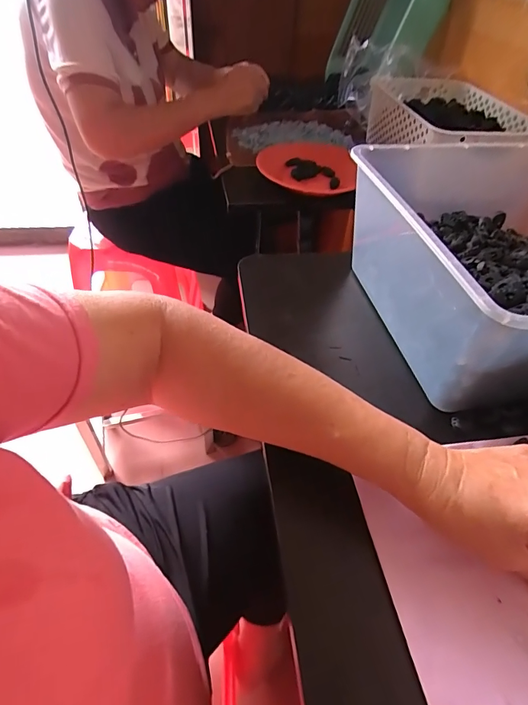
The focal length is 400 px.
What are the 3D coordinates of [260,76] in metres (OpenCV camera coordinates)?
(-0.009, -0.622, 0.900)

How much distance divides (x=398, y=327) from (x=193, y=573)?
366 millimetres

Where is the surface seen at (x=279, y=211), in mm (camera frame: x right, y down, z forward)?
(26, -248, 700)

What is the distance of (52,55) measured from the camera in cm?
71.1

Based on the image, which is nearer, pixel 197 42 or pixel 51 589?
pixel 51 589

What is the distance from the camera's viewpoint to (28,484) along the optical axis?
206 mm

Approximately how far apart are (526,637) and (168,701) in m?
0.23

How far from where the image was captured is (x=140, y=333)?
27.6 cm

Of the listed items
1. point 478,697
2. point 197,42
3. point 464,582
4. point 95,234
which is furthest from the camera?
point 197,42

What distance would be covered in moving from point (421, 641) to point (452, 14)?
1.11m

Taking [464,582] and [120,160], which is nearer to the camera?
[464,582]

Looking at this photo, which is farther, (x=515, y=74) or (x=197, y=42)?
(x=197, y=42)

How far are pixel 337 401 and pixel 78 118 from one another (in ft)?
2.57

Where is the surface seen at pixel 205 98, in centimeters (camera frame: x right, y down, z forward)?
(-11.5, -49.4, 77.7)

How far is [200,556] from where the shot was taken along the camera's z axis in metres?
0.47

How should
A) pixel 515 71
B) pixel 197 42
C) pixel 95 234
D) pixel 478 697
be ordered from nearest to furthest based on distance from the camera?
pixel 478 697 → pixel 515 71 → pixel 95 234 → pixel 197 42

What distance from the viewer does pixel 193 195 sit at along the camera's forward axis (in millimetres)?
926

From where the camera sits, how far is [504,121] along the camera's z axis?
0.72 metres

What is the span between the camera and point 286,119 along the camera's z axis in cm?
90.6

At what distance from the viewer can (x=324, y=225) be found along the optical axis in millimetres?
916

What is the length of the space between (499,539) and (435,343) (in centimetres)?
16.7

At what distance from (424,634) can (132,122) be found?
0.85 meters

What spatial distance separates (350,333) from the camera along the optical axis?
0.56m
